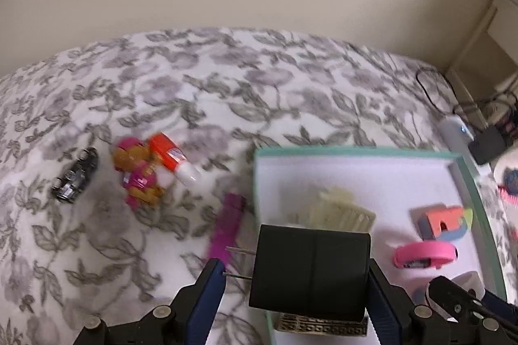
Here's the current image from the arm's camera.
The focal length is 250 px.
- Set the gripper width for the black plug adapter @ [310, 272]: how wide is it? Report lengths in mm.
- 49 millimeters
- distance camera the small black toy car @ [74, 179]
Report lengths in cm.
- 19 centimeters
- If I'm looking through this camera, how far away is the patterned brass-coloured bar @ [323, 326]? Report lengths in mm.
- 187 millimeters
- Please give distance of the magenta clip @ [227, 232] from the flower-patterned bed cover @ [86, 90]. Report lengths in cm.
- 34 centimeters
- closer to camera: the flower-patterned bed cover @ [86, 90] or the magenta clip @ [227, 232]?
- The magenta clip
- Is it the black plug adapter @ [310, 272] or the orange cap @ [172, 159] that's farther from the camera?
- The orange cap
